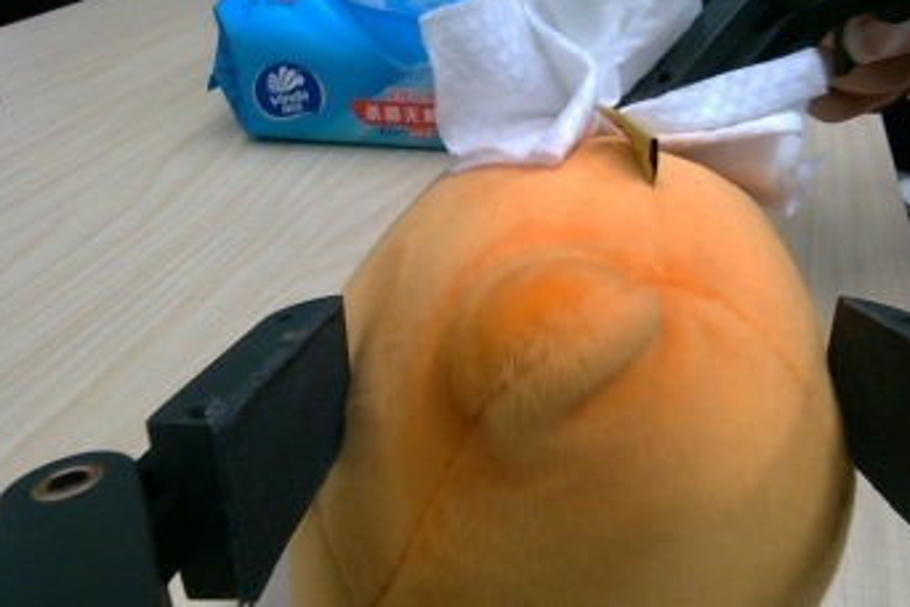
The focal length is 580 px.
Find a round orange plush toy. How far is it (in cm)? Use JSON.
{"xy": [594, 453], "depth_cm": 6.9}
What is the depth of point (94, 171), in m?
0.285
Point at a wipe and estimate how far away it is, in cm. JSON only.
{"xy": [544, 46], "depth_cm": 10.5}
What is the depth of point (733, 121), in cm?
11.3
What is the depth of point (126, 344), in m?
0.207
